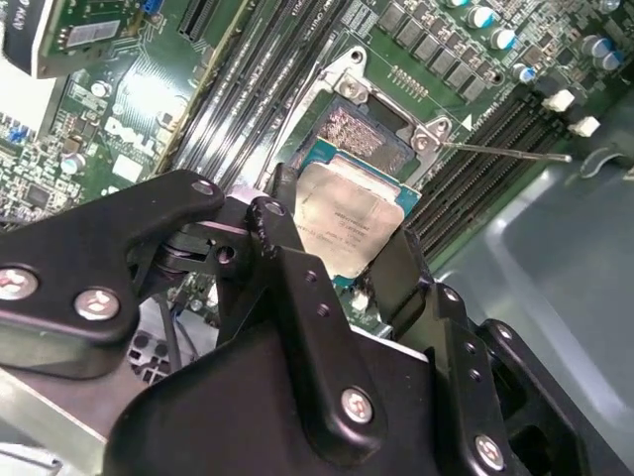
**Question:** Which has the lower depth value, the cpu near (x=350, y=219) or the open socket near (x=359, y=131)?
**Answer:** That's the cpu.

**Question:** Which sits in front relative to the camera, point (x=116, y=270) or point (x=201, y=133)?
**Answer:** Point (x=116, y=270), it seems.

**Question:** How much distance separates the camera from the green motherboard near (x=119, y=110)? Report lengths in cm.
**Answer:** Maybe 19.7 cm.

